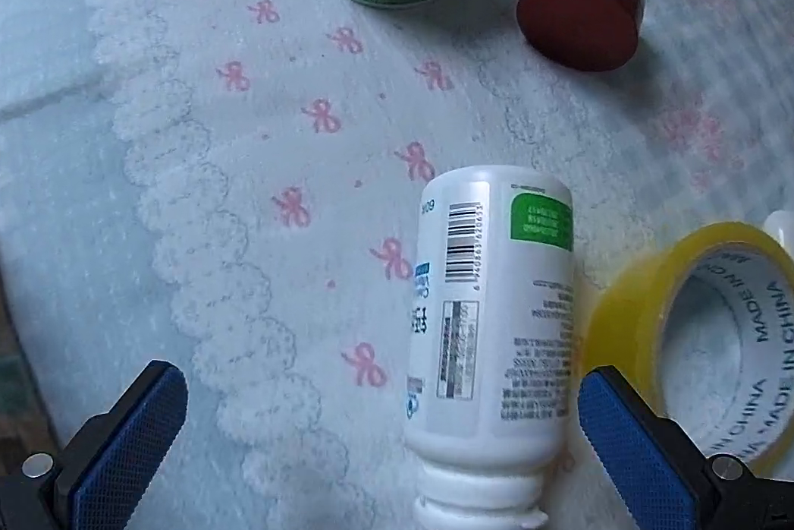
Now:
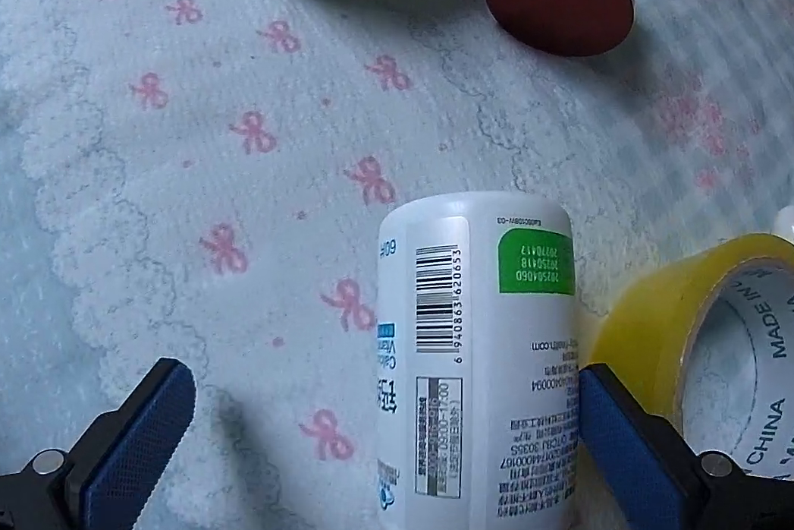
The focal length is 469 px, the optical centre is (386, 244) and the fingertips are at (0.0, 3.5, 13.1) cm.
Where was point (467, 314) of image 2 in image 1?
[485, 254]
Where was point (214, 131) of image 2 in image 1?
[290, 112]
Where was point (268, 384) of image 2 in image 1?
[320, 319]
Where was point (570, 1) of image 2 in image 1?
[586, 25]
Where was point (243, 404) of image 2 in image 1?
[297, 335]
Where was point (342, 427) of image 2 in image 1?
[378, 358]
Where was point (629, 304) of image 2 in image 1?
[625, 282]
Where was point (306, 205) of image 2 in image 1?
[362, 176]
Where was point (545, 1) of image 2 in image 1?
[565, 24]
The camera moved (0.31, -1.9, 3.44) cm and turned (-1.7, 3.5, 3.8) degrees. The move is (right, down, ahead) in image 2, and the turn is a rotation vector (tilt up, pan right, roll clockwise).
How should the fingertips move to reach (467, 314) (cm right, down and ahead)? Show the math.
Match in image 1: (485, 254)
Lens distortion: small
Corrected for the turn = (485, 254) rotated by (1.7, -3.5, -3.8) degrees = (455, 234)
Parallax in y = 234 - 314 = -80 px
Pixels from centre = 234 - 244 = -10 px
Depth = (focal length * move down - pixels from centre * move ahead) / parallax = (469 * (-1.9) - (-10) * 3.44) / (-80) = (-891.1 - (-34.4)) / (-80) = -856.7 / (-80) = 10.7 cm
Right of the camera = (x - centre x) * depth / focal length = (467 - 386) * 10.7 / 469 = 1.8 cm
Down from the camera = (y - centre y) * depth / focal length = (314 - 244) * 10.7 / 469 = 1.6 cm
Offset = (right, down, depth) - fingertips = (1.8, 1.6, 10.7) - (0.0, 3.5, 13.1) = (1.8, -1.9, -2.4) cm
Would closing now pinch that exact spot? no
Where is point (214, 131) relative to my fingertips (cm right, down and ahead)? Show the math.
Match in image 1: (290, 112)
Lens distortion: too large to triangulate
Depth: about 15.7 cm
Right of the camera: about -6.1 cm
Down from the camera: about -4.0 cm
Offset = (right, down, depth) - fingertips = (-6.1, -4.0, 15.7) - (0.0, 3.5, 13.1) = (-6.1, -7.5, 2.6) cm
Would closing now pinch that exact spot? no
